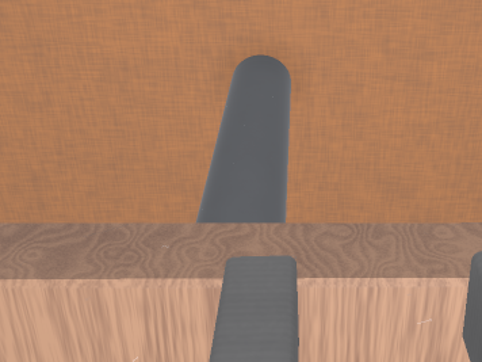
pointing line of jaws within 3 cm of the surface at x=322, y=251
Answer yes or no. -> no
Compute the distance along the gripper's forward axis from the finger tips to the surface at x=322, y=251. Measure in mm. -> 87 mm more.
